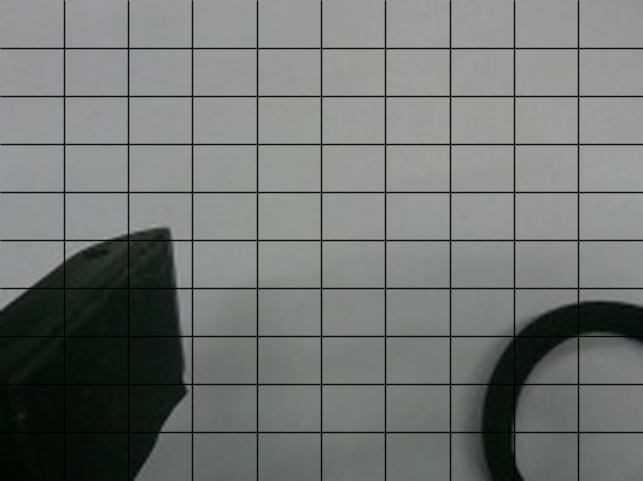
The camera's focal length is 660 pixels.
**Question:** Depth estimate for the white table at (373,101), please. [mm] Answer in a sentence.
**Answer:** The depth is 173 mm.

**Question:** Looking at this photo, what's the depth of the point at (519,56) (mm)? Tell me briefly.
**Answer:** Close to 176 mm.

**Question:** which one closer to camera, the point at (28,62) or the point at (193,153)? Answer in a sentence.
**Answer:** The point at (193,153) is closest.

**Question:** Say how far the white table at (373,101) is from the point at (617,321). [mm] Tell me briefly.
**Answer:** ~83 mm

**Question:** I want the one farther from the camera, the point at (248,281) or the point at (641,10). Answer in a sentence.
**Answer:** That would be the point at (641,10).

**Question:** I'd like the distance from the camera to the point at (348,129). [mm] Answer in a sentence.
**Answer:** It's 169 mm away.

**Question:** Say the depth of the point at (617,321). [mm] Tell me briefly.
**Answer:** About 129 mm from the camera.

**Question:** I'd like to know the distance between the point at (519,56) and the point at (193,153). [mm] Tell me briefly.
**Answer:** approx 91 mm

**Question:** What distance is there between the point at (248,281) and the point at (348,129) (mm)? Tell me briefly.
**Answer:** Around 48 mm.

